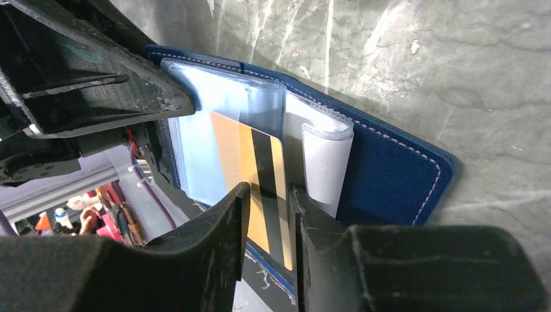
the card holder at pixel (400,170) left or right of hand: Right
